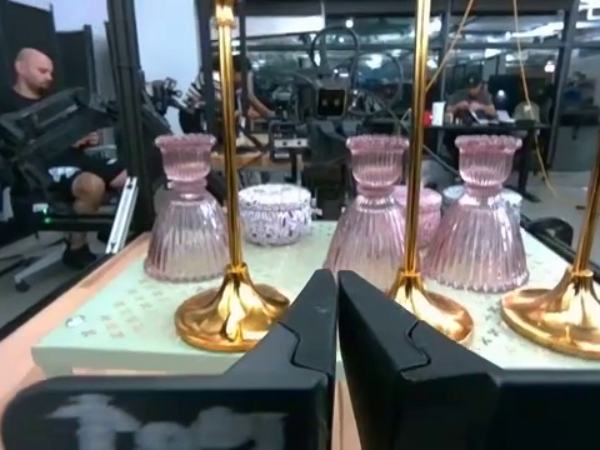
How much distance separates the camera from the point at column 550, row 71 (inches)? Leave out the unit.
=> 188
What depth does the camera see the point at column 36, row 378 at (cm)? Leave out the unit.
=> 38
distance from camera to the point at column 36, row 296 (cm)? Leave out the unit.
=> 230
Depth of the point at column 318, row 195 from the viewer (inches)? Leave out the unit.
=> 30
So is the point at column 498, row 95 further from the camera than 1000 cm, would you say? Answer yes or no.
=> No.
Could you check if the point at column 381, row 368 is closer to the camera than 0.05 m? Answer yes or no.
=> No.
